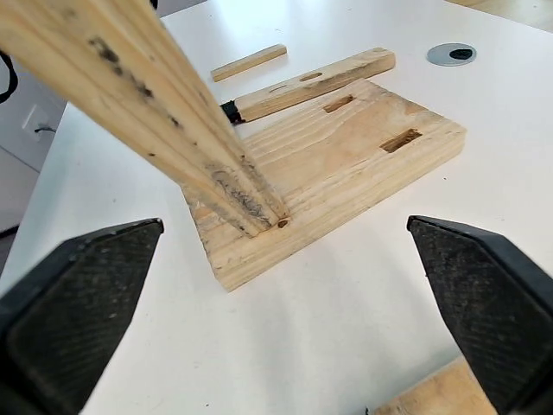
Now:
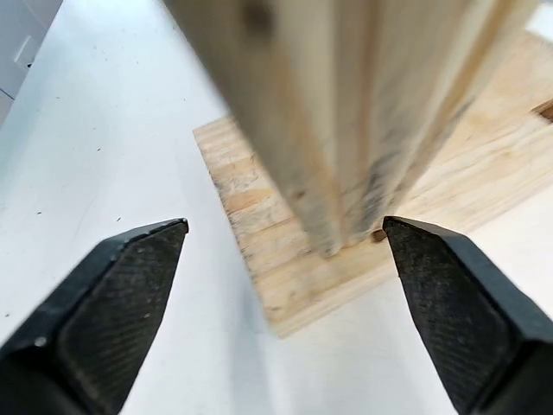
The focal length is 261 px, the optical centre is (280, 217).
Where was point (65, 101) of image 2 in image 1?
[87, 170]
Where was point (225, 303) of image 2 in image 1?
[210, 306]
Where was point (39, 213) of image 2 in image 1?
hidden
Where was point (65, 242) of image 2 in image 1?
hidden
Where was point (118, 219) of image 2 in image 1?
hidden
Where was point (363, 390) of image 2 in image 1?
[296, 350]
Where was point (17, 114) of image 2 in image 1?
[48, 182]
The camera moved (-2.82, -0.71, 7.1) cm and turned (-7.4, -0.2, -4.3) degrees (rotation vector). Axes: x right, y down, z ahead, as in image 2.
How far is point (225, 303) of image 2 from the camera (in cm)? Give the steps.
Match in image 1: (210, 306)
Lens distortion: small
With the camera's turn undone = (210, 306) rotated by (7.4, 0.2, 4.3) degrees = (208, 265)
Disparity in y = 265 − 303 = -38 px
Pixels from centre = 265 − 217 = 48 px
Depth = (focal length × move down − pixels from centre × move ahead) ÷ disparity = (261 × (-0.71) − 48 × 7.1) ÷ (-38) = (-185.31 − 340.8) ÷ (-38) = -526.11 ÷ (-38) = 13.8 cm
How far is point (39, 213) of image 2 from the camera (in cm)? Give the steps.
Match in image 1: hidden, so can't triangulate
Estimated depth ≈ 19.1 cm
